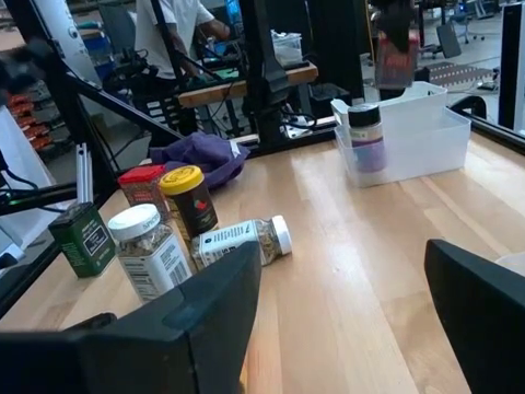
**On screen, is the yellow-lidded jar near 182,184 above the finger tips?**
yes

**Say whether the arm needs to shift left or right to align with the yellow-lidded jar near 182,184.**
left

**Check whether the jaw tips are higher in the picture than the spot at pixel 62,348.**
yes

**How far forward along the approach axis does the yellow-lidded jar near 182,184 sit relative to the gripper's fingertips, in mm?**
about 279 millimeters

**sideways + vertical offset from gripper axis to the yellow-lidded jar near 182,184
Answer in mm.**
left by 155 millimeters, down by 74 millimeters

